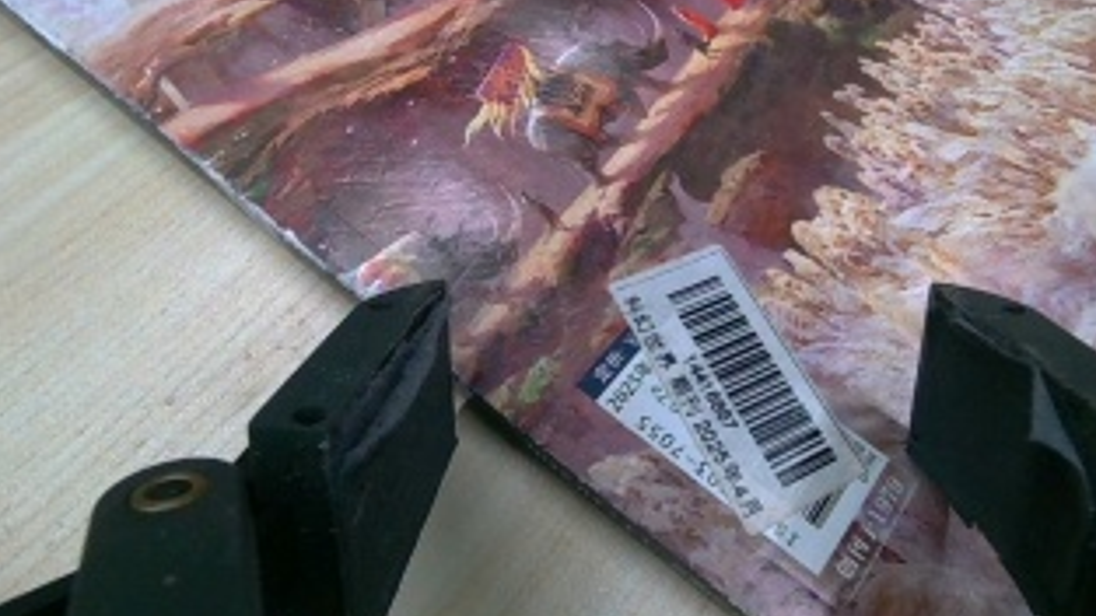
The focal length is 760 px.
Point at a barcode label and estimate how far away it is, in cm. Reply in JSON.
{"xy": [779, 456], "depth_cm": 10.9}
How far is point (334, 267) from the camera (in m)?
0.11
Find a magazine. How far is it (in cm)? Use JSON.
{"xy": [688, 110], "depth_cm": 13.3}
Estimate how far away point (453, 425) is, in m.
0.10
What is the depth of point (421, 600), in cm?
9.6
